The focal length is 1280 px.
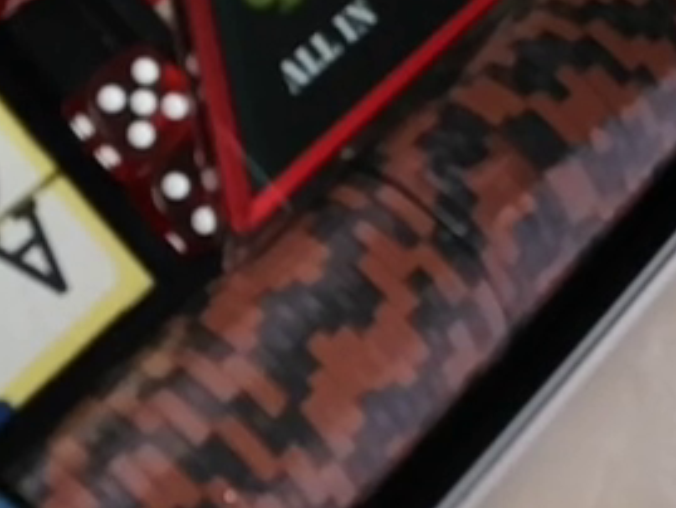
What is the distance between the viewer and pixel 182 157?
19.3 cm

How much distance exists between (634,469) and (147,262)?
4.37 inches

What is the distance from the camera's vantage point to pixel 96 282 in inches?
7.19

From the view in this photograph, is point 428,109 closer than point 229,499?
No

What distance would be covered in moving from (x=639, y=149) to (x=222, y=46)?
2.68 inches

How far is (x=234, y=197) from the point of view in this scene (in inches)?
7.34

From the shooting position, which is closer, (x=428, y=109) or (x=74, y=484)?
(x=74, y=484)

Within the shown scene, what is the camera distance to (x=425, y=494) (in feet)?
0.64

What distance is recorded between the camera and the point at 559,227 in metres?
0.19

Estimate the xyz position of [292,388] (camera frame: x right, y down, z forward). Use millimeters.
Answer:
(-6, 18, 174)

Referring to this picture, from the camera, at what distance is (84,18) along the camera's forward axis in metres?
0.20

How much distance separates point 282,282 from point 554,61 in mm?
56

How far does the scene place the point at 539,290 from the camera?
0.20m

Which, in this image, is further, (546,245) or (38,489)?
(546,245)

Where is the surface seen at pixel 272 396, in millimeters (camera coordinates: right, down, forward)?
(-9, 19, 173)

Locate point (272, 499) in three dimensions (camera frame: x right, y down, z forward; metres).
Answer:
(-0.009, 0.033, 0.171)

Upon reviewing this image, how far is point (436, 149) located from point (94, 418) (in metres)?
0.06

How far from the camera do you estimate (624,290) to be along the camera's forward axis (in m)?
0.21

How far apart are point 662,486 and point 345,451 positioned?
9.7cm

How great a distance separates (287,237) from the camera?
7.30 inches
